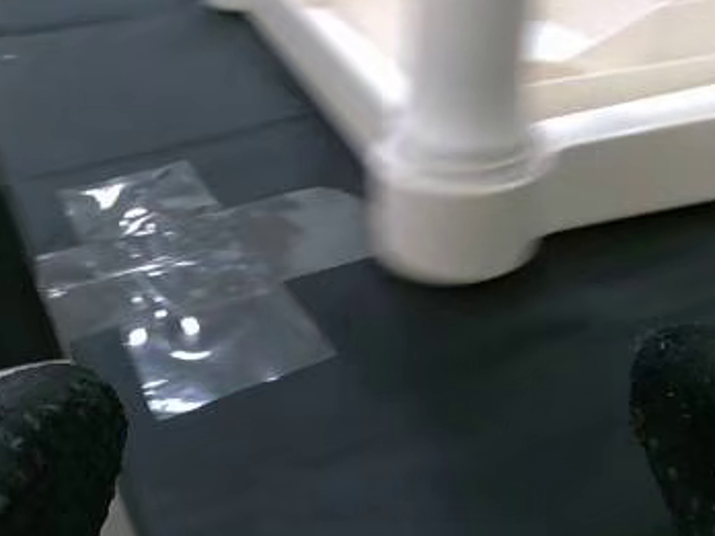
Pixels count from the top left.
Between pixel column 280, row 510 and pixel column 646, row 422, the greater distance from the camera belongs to pixel column 280, row 510.
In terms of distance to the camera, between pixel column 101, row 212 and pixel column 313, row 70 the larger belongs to pixel column 313, row 70.
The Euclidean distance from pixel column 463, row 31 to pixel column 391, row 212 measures 62 millimeters.
